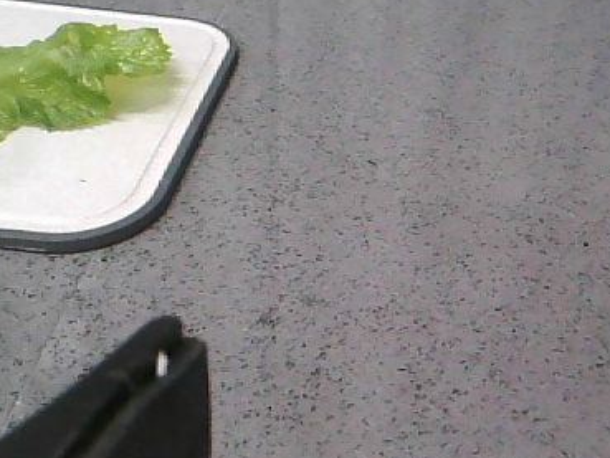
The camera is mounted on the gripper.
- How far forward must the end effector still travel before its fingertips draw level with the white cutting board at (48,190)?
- ~26.9 centimeters
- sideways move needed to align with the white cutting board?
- Left 17.9 centimeters
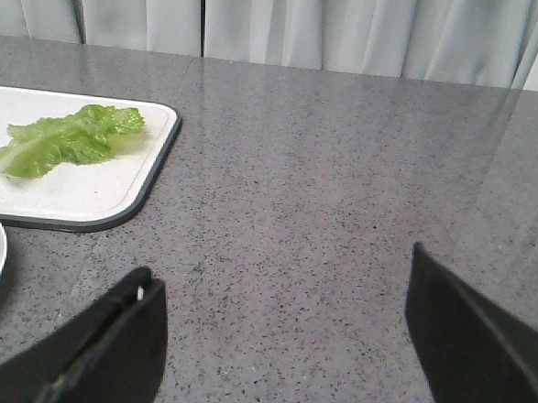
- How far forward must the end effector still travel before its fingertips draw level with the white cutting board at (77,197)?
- ~27.0 centimeters
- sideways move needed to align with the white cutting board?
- Left 18.0 centimeters
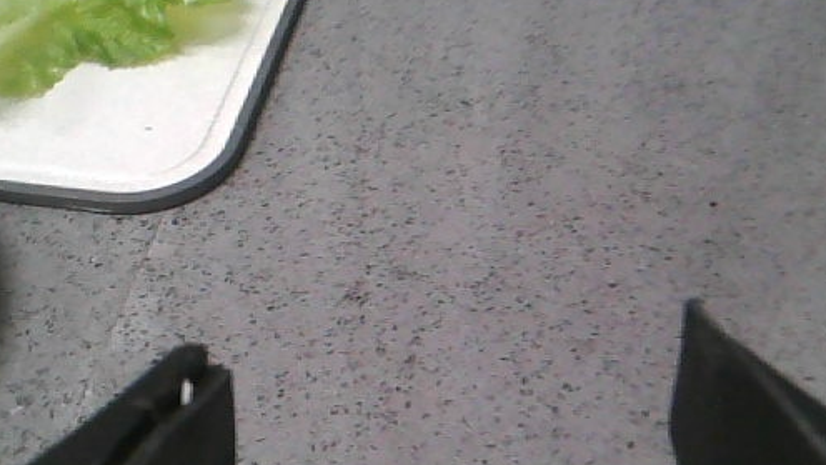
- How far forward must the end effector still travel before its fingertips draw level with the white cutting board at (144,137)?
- ~25.2 centimeters
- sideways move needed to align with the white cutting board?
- Left 13.4 centimeters
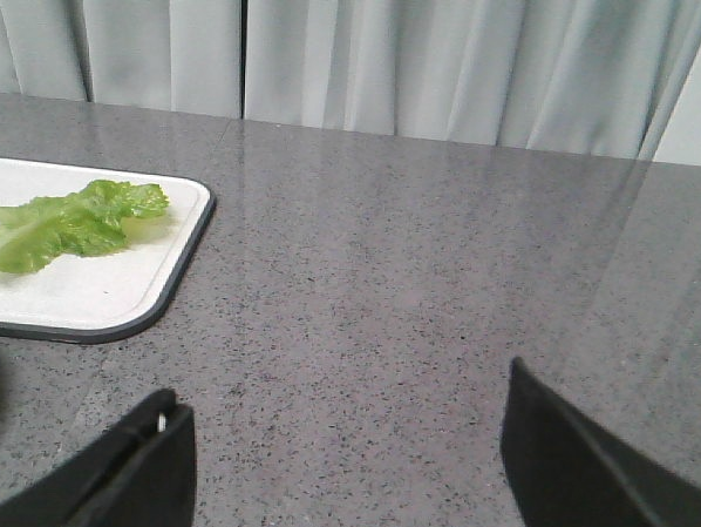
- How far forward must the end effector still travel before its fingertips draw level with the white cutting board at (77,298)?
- ~27.0 centimeters
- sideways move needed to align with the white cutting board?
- Left 18.2 centimeters
